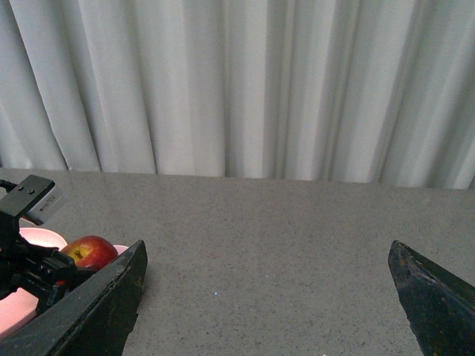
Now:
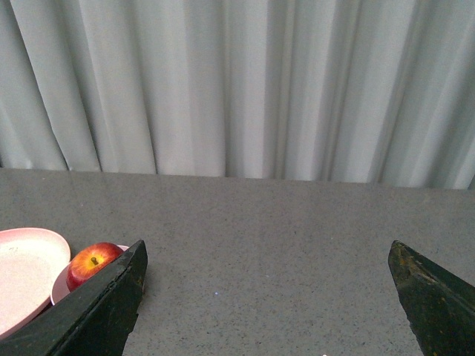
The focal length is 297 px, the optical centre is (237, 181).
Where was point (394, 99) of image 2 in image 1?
[394, 99]
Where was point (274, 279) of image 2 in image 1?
[273, 279]
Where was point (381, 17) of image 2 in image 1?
[381, 16]
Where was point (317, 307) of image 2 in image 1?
[316, 307]
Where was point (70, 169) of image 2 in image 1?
[69, 169]
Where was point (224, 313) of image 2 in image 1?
[223, 313]
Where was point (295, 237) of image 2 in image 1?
[295, 237]
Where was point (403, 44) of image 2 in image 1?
[403, 43]
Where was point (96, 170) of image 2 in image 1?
[96, 170]
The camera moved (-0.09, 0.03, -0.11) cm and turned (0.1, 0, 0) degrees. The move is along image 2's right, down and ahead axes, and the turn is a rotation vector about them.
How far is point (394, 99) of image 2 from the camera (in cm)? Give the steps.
Same point in image 1: (394, 99)
Lens distortion: small
With the camera's turn undone = (394, 99) rotated by (-0.1, 0, 0) degrees = (394, 100)
Disparity in y = 100 - 99 = 1 px, too small to triangulate
Depth ≈ 63.2 cm
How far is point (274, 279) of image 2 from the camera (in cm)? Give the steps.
Same point in image 1: (273, 279)
Lens distortion: small
With the camera's turn undone = (273, 279) rotated by (-0.1, 0, 0) degrees = (273, 280)
Disparity in x = 273 - 274 = -1 px, too small to triangulate
Depth ≈ 45.4 cm
